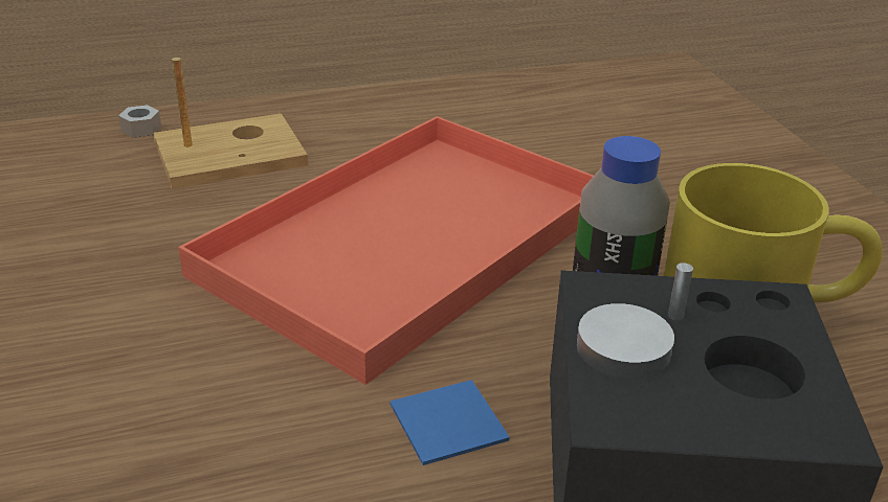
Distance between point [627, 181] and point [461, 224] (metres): 0.15
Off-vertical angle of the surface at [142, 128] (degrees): 0
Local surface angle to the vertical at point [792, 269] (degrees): 0
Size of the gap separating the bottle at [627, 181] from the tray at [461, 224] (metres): 0.03
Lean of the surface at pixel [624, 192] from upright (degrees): 30
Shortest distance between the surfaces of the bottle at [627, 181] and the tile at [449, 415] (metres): 0.09
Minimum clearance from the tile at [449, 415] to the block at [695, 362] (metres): 0.02
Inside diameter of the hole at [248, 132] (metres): 0.02
